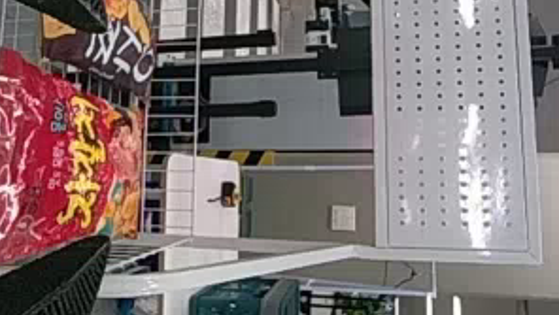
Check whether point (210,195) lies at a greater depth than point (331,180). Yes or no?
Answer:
No
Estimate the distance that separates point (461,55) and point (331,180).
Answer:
I get 5.7 ft.
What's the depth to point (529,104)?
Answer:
Somewhere near 1.7 ft.
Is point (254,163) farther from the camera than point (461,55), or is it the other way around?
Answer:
Point (254,163), it's more distant.
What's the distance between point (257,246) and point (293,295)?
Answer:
Looks like 2.5 ft.
